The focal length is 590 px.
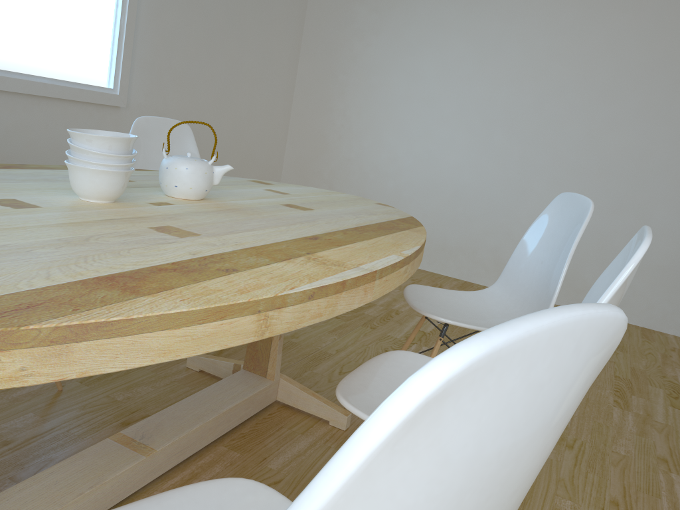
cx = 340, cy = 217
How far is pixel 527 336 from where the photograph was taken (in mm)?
299

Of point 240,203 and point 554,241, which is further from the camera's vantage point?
point 554,241

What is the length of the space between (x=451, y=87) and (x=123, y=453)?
364 cm

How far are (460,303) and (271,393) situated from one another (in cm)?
73

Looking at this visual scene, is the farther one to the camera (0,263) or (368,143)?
(368,143)

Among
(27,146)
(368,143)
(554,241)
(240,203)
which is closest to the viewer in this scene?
(240,203)

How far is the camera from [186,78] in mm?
3824

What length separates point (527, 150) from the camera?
167 inches

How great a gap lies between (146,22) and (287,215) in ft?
7.74

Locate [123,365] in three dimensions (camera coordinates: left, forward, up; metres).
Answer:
(0.25, 0.69, -0.17)

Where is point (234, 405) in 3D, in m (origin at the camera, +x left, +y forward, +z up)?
(0.32, 1.81, -0.58)

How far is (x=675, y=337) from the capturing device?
12.7 ft

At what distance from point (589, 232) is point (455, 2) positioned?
1.95 meters

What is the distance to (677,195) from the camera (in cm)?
385

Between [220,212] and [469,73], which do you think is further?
[469,73]

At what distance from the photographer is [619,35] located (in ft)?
12.9

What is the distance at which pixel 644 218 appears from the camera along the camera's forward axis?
3.95 metres

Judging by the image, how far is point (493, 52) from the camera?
430cm

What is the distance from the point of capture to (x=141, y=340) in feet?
2.31

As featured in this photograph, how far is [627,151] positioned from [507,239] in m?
1.00

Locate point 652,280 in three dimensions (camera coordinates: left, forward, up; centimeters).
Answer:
(-210, 395, -42)

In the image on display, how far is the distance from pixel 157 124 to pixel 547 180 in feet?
9.14

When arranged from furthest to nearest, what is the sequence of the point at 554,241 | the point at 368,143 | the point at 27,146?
the point at 368,143 > the point at 27,146 > the point at 554,241
